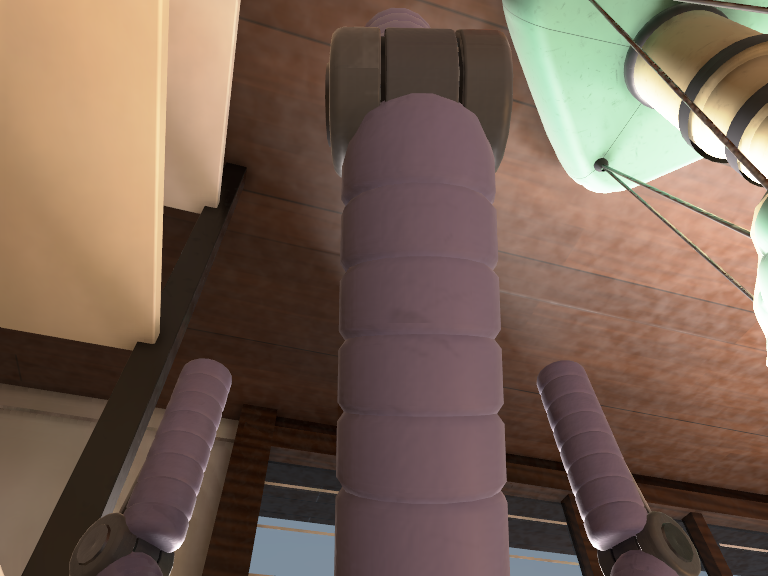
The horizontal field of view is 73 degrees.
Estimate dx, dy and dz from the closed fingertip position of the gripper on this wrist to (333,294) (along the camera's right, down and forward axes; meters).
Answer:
(-0.148, 0.018, 1.382)

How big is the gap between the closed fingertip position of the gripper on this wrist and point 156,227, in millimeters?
601

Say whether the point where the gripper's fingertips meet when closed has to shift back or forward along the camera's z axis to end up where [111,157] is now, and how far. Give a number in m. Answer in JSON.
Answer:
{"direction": "forward", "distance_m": 0.461}

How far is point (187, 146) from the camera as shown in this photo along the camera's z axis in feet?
3.295

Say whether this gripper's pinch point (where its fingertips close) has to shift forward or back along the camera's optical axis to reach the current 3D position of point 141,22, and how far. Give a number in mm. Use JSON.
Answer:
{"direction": "forward", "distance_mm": 374}

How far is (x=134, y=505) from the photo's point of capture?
0.111 metres

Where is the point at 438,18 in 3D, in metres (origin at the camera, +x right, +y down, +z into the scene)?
(0.111, -0.549, 1.059)

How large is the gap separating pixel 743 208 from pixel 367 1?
1083 millimetres

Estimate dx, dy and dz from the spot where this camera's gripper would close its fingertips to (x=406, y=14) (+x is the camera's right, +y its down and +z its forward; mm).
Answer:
(3, -45, -47)

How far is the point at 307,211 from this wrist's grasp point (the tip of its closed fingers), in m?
1.239

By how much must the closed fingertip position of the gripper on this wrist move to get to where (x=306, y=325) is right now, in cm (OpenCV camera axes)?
(-23.8, 11.3, 145.8)

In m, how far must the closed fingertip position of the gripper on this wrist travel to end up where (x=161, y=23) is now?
0.507

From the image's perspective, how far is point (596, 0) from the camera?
34.11 inches

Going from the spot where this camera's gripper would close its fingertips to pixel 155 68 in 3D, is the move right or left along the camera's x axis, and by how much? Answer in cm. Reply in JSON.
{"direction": "left", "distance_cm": 23.5}

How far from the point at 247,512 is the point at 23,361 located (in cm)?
87.5

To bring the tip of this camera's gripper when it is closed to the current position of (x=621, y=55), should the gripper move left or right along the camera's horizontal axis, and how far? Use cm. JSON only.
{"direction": "right", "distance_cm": 42.0}

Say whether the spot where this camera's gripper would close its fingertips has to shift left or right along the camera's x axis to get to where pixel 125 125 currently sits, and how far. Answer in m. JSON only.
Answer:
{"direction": "left", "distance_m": 0.284}

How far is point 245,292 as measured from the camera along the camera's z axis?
150.3 centimetres

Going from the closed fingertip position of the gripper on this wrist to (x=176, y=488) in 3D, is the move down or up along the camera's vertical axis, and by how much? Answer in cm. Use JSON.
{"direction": "down", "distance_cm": 4.3}

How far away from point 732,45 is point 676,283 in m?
0.943
